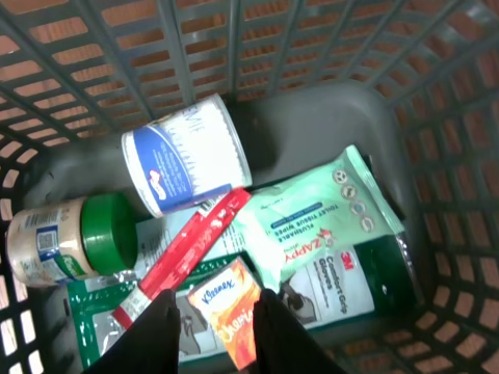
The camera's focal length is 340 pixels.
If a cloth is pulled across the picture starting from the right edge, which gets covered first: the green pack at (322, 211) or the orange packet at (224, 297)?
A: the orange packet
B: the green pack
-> B
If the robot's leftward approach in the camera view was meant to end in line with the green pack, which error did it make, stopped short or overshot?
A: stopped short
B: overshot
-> B
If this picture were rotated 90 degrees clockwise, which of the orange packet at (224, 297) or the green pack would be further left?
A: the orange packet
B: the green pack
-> A
